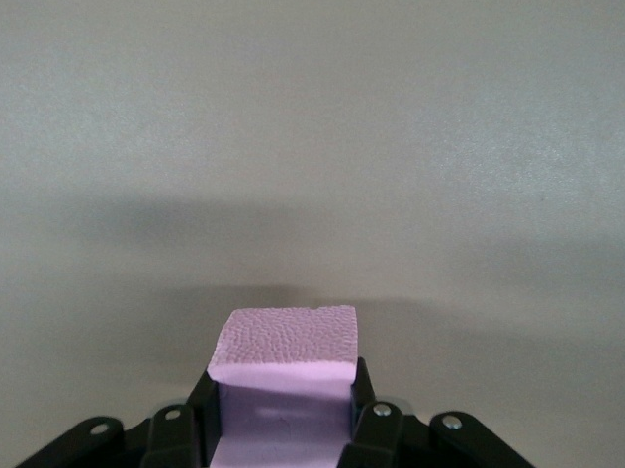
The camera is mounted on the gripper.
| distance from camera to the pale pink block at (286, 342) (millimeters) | 146 |
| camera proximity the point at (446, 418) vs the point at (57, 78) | point at (446, 418) |
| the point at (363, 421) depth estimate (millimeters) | 110 |
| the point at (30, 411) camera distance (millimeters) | 283 |
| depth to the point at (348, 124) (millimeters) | 237 |
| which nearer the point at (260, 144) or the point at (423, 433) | point at (423, 433) |
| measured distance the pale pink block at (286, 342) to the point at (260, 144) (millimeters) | 140 |
